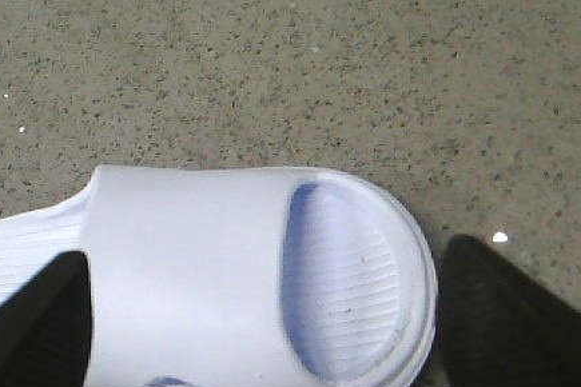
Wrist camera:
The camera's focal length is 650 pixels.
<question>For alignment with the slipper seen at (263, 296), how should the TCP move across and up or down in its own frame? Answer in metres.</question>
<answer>Left 0.001 metres and down 0.060 metres</answer>
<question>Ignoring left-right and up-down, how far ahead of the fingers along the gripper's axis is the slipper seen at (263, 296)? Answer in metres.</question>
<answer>About 0.080 metres</answer>
